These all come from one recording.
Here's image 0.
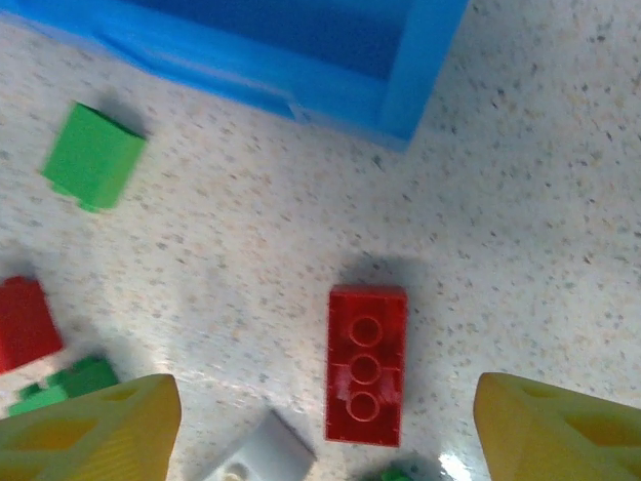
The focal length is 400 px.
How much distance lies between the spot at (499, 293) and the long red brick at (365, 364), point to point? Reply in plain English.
Around 6.7 centimeters, point to point.
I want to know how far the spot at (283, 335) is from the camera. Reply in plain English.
About 19.0 centimeters from the camera.
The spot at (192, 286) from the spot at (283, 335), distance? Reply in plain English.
I get 5.1 centimeters.
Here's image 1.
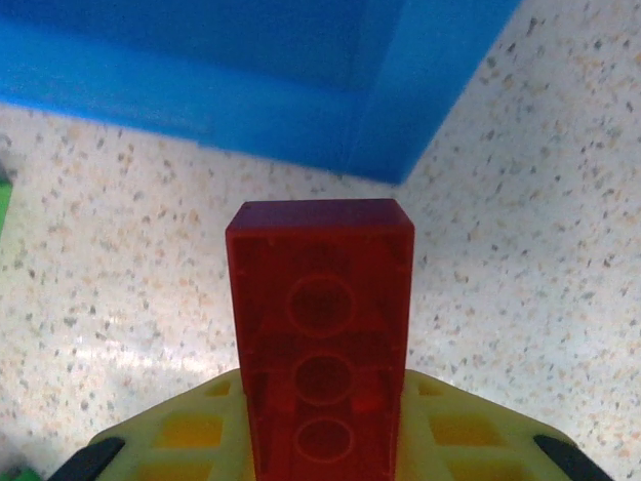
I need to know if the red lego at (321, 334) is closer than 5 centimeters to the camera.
no
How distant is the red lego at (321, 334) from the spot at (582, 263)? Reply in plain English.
Just about 11.2 centimeters.
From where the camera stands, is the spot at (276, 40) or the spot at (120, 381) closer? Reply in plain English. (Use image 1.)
The nearer one is the spot at (276, 40).
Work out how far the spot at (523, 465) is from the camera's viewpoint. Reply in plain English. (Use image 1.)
The depth is 5.6 centimeters.
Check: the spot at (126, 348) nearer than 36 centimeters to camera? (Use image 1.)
yes
